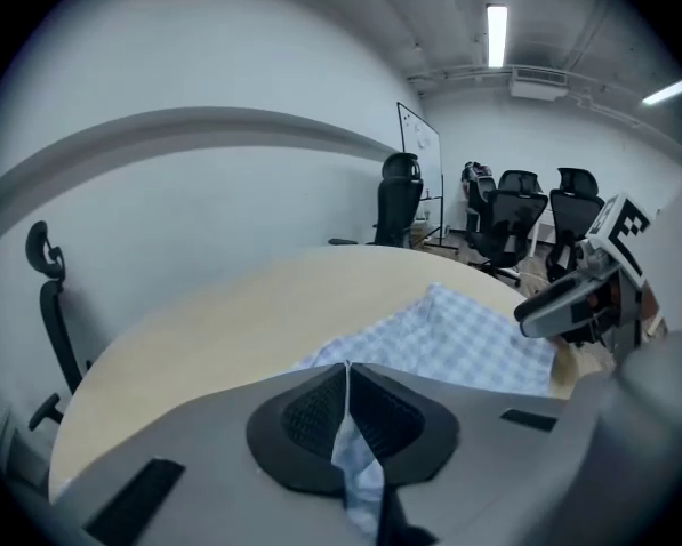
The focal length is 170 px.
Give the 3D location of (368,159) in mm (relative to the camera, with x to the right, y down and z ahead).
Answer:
(293, -1254, 1698)

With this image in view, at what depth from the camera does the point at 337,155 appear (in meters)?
1.360

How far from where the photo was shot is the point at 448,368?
0.515ft

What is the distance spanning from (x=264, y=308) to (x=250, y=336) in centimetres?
7.5

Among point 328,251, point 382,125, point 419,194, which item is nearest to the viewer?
point 328,251

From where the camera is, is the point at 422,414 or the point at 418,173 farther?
the point at 418,173

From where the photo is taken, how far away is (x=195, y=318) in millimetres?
309

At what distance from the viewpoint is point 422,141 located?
56.26 inches

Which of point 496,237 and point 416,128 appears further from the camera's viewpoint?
point 416,128

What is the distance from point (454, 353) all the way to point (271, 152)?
1.273 m

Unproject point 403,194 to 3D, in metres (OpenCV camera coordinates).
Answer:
(0.375, -0.476, 0.958)

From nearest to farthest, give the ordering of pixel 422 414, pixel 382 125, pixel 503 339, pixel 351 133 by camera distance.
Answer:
pixel 422 414
pixel 503 339
pixel 351 133
pixel 382 125

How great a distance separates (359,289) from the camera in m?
0.339

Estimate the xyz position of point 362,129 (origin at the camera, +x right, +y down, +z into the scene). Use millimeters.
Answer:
(189, -1321, 1325)

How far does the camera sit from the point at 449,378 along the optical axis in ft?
0.478

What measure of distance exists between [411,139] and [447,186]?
7.638ft

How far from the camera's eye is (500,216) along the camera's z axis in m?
1.019

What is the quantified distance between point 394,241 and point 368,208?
2.828 ft

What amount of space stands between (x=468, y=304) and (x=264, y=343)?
330mm

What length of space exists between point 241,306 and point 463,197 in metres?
3.946

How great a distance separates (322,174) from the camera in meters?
1.273

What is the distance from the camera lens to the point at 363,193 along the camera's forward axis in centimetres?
172.5

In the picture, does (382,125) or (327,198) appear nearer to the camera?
(327,198)
